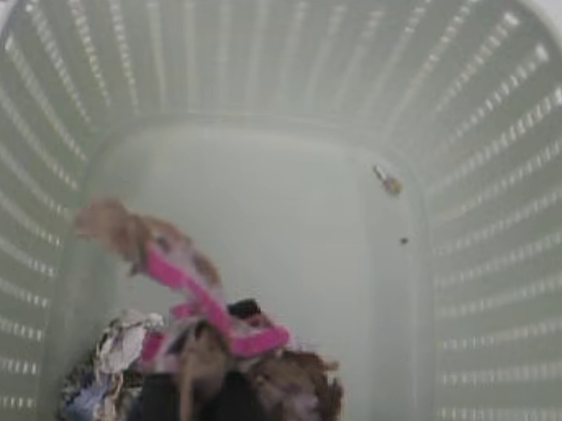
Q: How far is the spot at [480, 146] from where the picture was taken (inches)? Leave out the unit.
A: 10.1
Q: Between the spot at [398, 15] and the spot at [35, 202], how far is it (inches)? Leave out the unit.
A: 4.8
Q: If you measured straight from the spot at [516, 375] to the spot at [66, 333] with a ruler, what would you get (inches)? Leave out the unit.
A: 5.6
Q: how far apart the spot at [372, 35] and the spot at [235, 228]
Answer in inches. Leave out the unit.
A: 3.3
